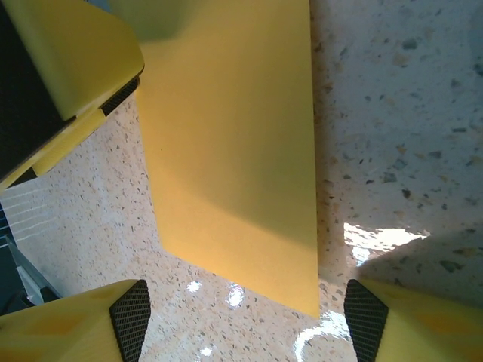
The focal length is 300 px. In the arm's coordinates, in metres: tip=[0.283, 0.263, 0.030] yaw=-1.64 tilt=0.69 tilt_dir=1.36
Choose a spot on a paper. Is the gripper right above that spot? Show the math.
Paper: at (235, 151)
Going straight down, the gripper lands at: (286, 259)
Error right in the image ≈ -0.024 m
Error up in the image ≈ 0.037 m
Image right, in the arm's axes = (cos(yaw), sin(yaw)) = (cos(-1.64), sin(-1.64)) = (-0.069, -0.998)
Image up, in the arm's axes = (-sin(yaw), cos(yaw)) = (0.998, -0.069)
Move = error right * image right + error up * image up = -0.024 * (-0.069, -0.998) + 0.037 * (0.998, -0.069) = (0.039, 0.021) m
Goal = tip + move = (0.283, 0.263) + (0.039, 0.021) = (0.322, 0.284) m
Distance to move = sqrt(0.039^2 + 0.021^2) = 0.044 m
Lined up (within 0.02 m)? 0.044 >= 0.02, so no
